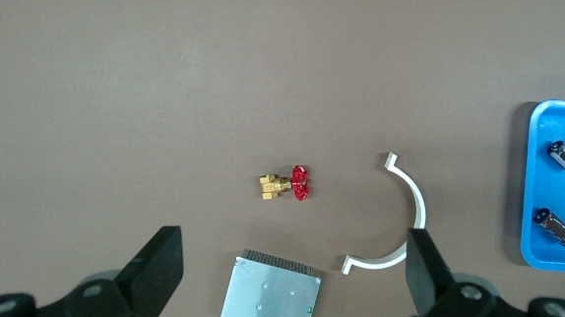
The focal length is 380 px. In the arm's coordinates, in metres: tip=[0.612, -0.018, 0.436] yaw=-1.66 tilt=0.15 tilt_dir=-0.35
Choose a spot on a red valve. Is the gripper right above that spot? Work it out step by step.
Red valve: at (300, 179)
Going straight down, the gripper lands at: (302, 159)
Error right in the picture ≈ -0.003 m
Error up in the picture ≈ -0.025 m
Picture right, in the arm's axes = (cos(yaw), sin(yaw)) = (cos(-1.66), sin(-1.66)) = (-0.089, -0.996)
Picture up, in the arm's axes = (-sin(yaw), cos(yaw)) = (0.996, -0.089)
Move = error right × picture right + error up × picture up = -0.003 × (-0.089, -0.996) + (-0.025) × (0.996, -0.089) = (-0.025, 0.005) m
Goal = tip + move = (0.612, -0.018) + (-0.025, 0.005) = (0.587, -0.013) m
Length of the move = √((-0.025)² + 0.005²) = 0.025 m
Lined up (within 0.02 m)? 0.025 ≥ 0.02, so no
